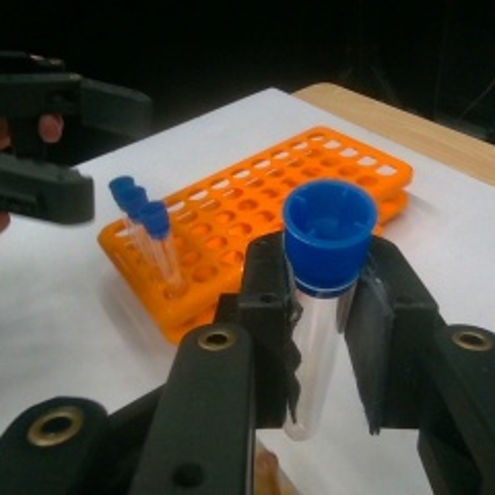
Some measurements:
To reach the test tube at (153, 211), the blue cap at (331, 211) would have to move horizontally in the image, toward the left.
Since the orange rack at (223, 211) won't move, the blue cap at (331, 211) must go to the left in the image to meet it.
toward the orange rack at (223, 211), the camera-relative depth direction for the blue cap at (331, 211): farther
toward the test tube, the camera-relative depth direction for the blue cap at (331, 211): farther
